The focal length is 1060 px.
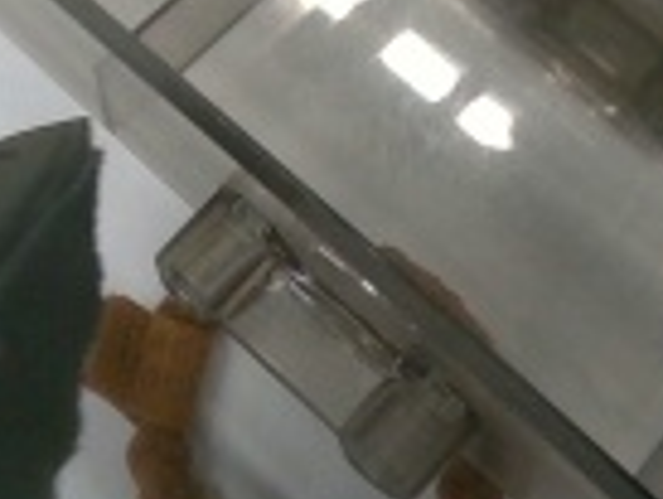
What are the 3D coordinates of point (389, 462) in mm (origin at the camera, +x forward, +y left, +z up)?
(85, -4, -17)

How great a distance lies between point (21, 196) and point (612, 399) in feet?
0.34

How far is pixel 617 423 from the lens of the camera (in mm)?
155

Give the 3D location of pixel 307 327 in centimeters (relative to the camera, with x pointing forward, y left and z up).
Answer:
(8.9, 0.2, -0.6)

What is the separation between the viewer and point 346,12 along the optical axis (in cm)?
17.3

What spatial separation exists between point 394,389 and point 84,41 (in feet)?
0.13

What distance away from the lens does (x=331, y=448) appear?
149mm

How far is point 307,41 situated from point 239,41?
0.01 m

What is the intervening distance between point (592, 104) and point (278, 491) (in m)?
0.08

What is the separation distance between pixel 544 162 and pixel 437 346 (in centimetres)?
9.6

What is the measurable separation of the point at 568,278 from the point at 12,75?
0.09 metres

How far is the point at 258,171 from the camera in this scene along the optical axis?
3.11 inches

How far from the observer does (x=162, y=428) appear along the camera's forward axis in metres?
0.14

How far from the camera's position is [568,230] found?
166 mm

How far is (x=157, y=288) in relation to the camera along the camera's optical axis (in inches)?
6.00

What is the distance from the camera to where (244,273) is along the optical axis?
8.7 centimetres

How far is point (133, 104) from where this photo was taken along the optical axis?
0.295 feet

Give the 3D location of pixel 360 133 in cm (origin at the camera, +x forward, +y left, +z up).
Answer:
(16.6, -0.4, 1.9)
